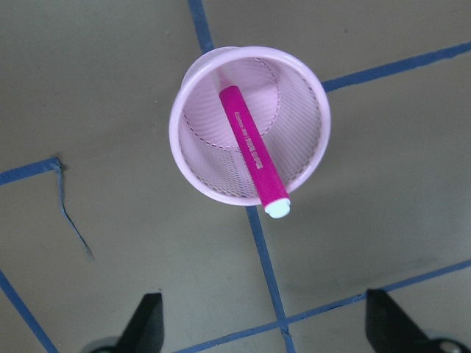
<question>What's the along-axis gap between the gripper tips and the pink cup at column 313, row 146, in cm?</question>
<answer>4.9 centimeters</answer>
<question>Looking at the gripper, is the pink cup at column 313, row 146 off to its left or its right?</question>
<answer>right</answer>
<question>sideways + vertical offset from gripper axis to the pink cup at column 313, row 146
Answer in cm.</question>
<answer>right by 3.3 centimeters, up by 7.2 centimeters</answer>
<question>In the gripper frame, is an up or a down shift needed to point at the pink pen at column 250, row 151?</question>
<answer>up</answer>
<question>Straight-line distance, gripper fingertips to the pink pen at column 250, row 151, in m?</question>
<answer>0.088 meters</answer>
